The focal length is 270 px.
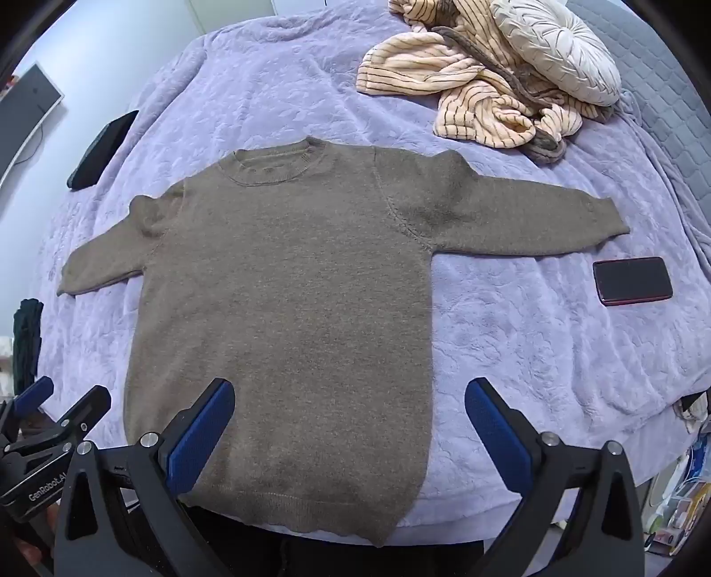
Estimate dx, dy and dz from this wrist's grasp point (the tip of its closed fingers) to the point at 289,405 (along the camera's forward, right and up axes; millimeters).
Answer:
(140, -64, -72)

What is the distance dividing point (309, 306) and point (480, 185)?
297 millimetres

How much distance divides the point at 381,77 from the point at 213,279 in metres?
0.489

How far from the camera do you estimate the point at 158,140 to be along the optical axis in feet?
1.526

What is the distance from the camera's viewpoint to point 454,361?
0.271 m

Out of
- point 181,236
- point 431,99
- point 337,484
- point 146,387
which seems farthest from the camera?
point 431,99

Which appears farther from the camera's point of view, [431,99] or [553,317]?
[431,99]

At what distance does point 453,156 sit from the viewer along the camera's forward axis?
306mm

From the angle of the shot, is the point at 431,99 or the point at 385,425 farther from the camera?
the point at 431,99

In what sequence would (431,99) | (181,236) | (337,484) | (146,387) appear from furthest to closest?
1. (431,99)
2. (181,236)
3. (146,387)
4. (337,484)

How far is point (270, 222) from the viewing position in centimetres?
35.1

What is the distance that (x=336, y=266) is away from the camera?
319 mm

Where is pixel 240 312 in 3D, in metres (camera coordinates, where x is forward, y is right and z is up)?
(0.308, -0.129, -0.012)

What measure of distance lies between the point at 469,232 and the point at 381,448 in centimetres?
27.8

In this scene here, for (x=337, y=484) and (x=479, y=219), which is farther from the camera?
(x=479, y=219)

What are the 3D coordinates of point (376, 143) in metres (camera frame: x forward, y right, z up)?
(0.386, 0.044, 0.257)

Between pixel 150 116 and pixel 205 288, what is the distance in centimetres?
68.6

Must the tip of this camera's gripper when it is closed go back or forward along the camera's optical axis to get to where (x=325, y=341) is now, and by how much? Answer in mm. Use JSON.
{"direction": "forward", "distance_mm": 161}

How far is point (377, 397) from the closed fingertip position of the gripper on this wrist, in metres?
0.154

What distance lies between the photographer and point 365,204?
35.2cm

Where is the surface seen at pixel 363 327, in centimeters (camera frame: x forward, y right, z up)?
(29.4, 1.5, -2.7)

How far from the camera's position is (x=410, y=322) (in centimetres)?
28.9

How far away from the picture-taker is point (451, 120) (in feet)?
1.191

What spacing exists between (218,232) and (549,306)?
0.458 meters

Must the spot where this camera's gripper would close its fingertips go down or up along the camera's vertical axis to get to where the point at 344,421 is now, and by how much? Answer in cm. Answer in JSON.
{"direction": "down", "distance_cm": 8.5}

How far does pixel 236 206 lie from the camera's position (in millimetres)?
367

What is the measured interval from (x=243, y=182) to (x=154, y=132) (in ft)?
1.508
